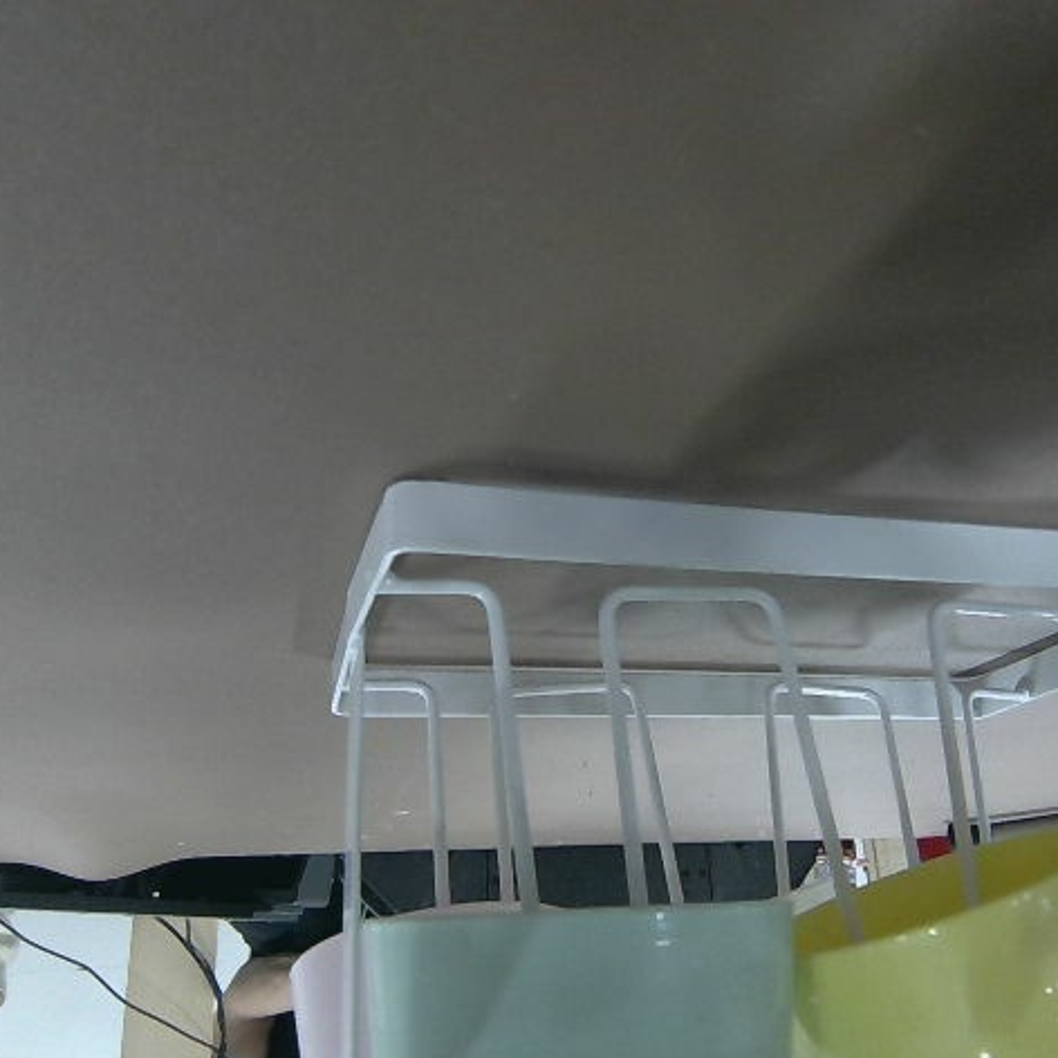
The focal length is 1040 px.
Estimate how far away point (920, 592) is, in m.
0.28
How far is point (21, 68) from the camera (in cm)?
10.5
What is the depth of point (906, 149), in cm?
12.6
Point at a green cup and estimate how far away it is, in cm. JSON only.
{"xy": [590, 996], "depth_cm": 15.0}
